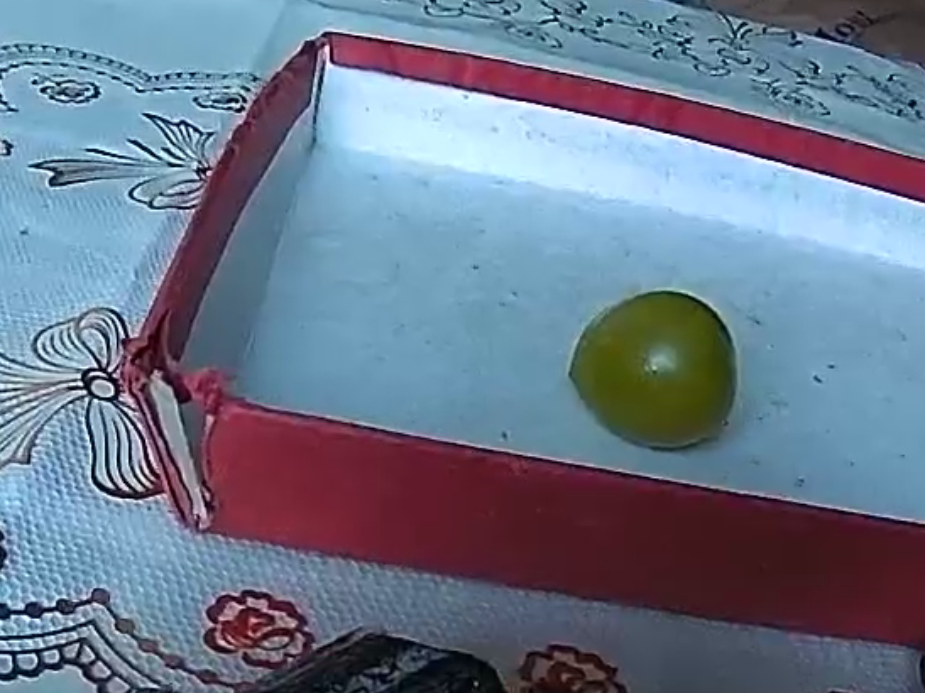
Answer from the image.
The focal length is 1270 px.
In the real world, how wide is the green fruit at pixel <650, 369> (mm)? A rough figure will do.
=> 35 mm.
